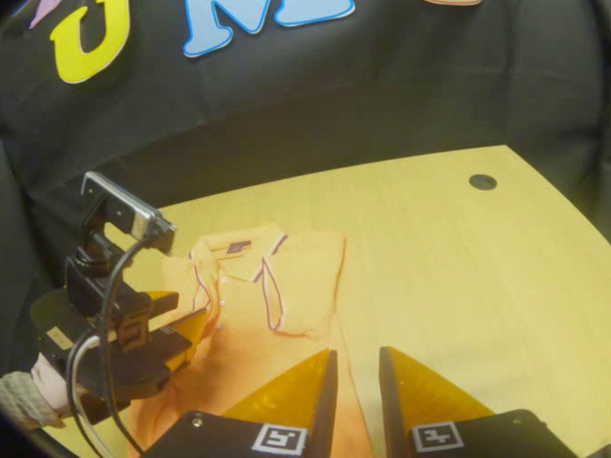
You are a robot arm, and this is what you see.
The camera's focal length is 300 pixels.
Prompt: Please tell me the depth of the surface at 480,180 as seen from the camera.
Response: The camera is 46.6 cm from the surface at 480,180.

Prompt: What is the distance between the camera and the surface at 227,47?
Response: I'd estimate 46.1 cm.

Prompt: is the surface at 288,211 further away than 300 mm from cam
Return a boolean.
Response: true

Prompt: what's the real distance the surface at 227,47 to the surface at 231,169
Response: 31.6 cm or so.

